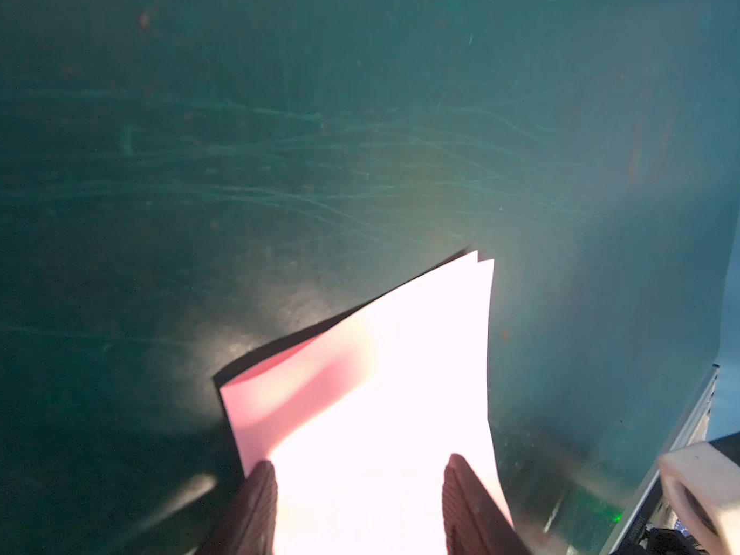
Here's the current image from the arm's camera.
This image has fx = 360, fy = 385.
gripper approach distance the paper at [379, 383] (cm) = 2.5
